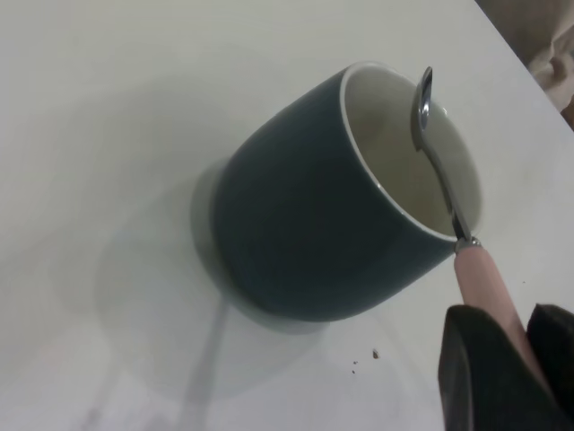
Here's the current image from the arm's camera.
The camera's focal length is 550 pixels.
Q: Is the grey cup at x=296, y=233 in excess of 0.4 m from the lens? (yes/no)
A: no
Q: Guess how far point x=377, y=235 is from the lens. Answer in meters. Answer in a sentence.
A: Measured from the camera, point x=377, y=235 is 0.196 m away.
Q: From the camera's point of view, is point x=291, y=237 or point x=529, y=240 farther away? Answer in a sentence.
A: Between point x=529, y=240 and point x=291, y=237, the one lying at greater depth is point x=529, y=240.
